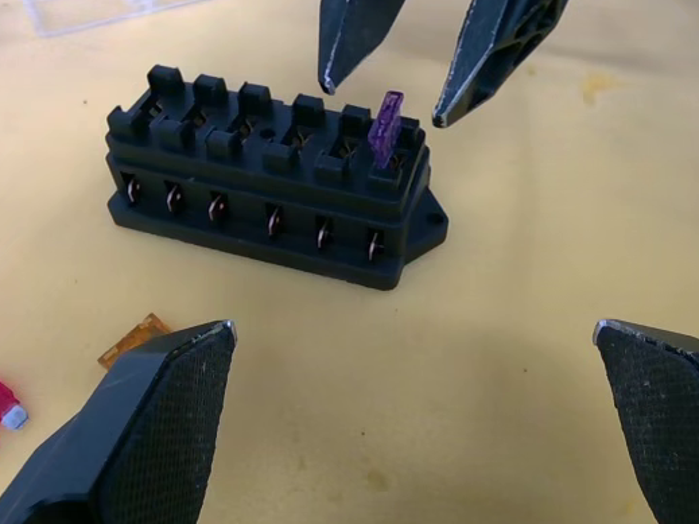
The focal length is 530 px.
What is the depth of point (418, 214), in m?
0.173
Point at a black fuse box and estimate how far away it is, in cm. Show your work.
Pixel: (268, 177)
Opposite edges: (106, 139), (446, 215)
Apparent span = sqrt((446 - 106)^2 + (215 - 139)^2) = 348 px
Actual span ≈ 10.9 cm
Depth = focal length * actual span / apparent span = 530 * 10.9 / 348 = 16.6 cm
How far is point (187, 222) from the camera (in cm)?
16.9
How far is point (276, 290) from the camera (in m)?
0.165
